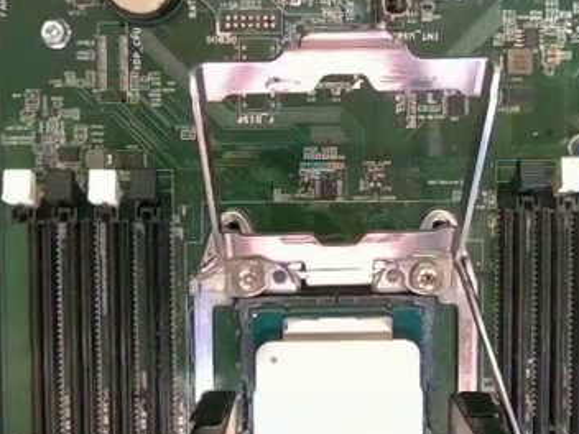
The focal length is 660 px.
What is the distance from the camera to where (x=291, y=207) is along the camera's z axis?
17.5 centimetres

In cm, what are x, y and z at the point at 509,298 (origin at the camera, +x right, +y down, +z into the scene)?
(5.9, 2.2, 17.5)

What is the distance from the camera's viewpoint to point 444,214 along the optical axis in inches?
6.87

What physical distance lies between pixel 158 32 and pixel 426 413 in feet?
0.407

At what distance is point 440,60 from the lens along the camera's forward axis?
0.559 ft

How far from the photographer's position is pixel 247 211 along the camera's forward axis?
0.176 meters

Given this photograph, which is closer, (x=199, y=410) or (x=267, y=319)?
(x=199, y=410)

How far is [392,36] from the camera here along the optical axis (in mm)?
169

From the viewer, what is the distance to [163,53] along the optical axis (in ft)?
0.563

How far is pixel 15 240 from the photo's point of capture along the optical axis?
176 mm

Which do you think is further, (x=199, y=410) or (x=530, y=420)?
(x=530, y=420)

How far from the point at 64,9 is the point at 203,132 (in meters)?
0.050

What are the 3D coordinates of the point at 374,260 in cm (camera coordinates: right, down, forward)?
(2.2, 1.1, 17.1)

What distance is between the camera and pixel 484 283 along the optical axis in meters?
0.176

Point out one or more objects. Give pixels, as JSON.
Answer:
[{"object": "cpu cover", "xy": [347, 60]}]

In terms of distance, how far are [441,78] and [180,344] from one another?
99mm

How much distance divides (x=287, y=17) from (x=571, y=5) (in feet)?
0.252
